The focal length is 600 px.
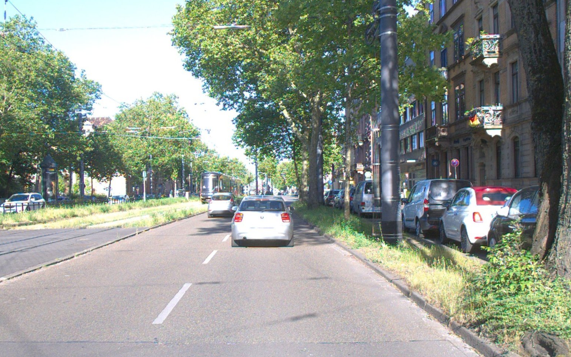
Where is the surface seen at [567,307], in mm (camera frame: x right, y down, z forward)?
(2614, 1139, 5583)

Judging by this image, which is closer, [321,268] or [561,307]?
[561,307]

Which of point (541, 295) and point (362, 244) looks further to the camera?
point (362, 244)

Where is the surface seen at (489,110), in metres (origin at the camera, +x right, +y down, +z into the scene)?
(10.96, -3.48, 32.38)

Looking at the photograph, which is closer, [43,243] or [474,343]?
[474,343]

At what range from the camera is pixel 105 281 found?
34.3ft

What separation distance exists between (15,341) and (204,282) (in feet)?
13.8

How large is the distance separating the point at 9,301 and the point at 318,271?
5.58 meters

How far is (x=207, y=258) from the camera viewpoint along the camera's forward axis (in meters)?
13.8

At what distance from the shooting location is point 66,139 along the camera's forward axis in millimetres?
61673

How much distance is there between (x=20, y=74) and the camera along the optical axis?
52344 millimetres

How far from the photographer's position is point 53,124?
67.1 meters

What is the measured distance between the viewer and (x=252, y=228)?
51.9 feet

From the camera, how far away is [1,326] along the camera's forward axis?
6999mm

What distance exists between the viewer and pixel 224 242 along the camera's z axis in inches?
716

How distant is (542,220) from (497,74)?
29951 mm

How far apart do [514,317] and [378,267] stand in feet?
19.8

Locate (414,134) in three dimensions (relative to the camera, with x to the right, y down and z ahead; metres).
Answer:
(11.63, -3.74, 54.09)

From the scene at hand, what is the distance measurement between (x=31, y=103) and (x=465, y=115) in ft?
124

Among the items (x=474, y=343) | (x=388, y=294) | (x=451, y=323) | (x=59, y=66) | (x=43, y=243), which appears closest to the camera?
(x=474, y=343)

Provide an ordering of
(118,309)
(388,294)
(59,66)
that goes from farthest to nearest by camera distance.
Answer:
1. (59,66)
2. (388,294)
3. (118,309)

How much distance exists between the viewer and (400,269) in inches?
433

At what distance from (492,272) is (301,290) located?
11.9ft
